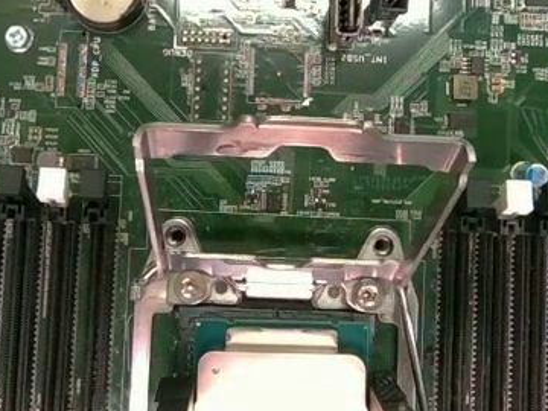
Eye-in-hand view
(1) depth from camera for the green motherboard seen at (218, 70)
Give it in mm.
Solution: Roughly 163 mm.
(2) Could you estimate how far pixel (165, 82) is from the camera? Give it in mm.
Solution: I'd estimate 162 mm.
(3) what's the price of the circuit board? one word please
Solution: unknown
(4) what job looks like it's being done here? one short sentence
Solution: it looks like a processor is being put into or taken out of its socket.
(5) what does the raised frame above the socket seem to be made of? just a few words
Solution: shiny silvery metal
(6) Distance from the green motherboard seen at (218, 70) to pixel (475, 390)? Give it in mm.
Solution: Straight line: 110 mm.
